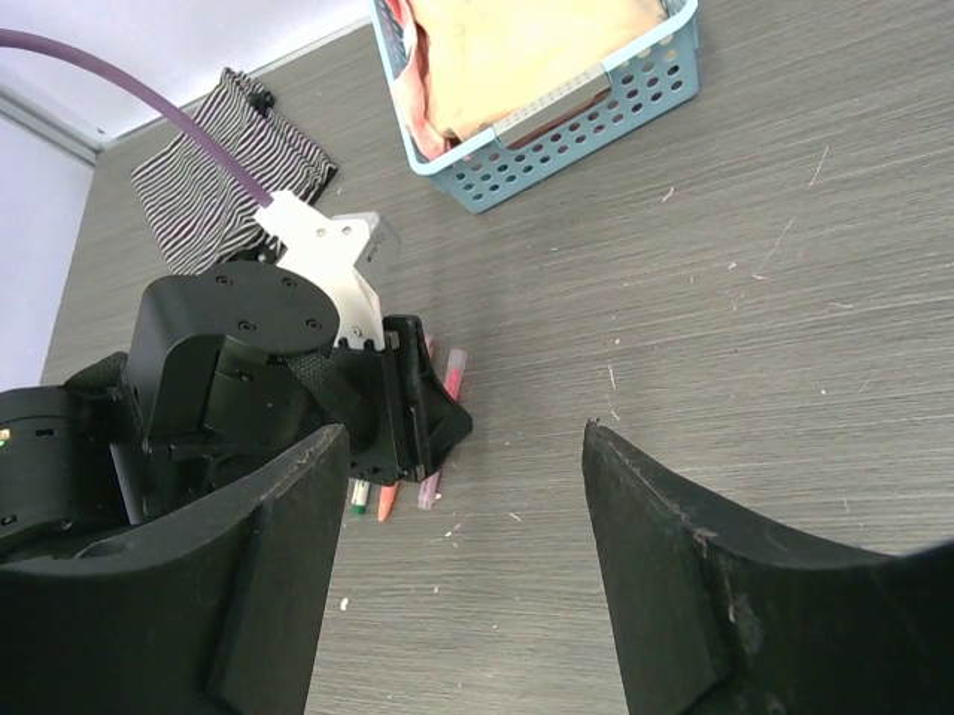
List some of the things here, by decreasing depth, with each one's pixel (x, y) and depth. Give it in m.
black striped cloth: [198, 216]; 0.655 m
pink cloth: [409, 94]; 0.432 m
yellow cloth: [489, 60]; 0.432 m
blue plastic basket: [655, 73]; 0.388 m

